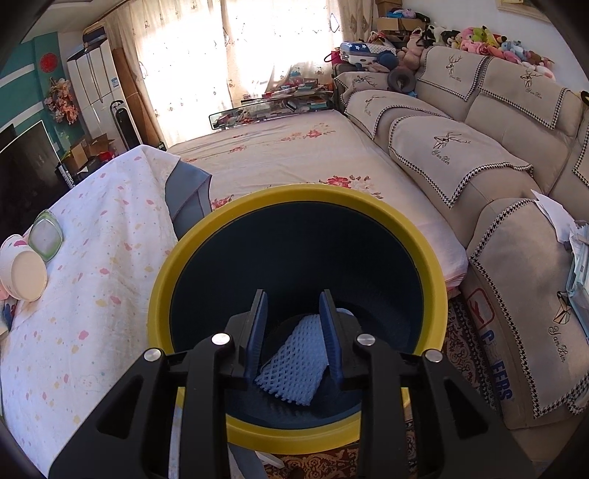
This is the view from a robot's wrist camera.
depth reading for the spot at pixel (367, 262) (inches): 9
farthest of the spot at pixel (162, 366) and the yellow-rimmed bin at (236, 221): yellow-rimmed bin at (236, 221)
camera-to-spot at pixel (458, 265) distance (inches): 25
